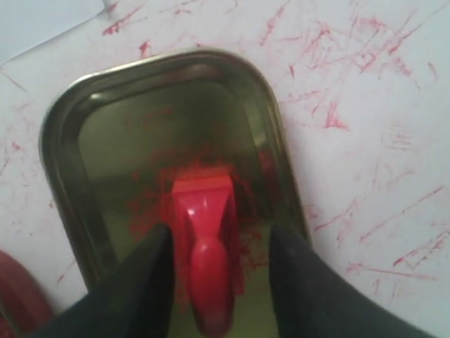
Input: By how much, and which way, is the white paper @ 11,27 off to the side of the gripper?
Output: Left 7.2cm.
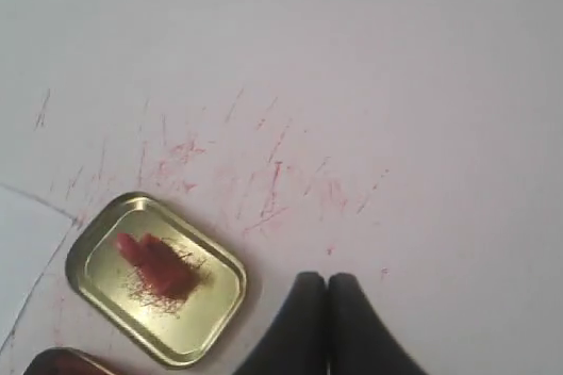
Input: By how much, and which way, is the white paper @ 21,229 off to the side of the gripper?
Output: Left 22.5cm.
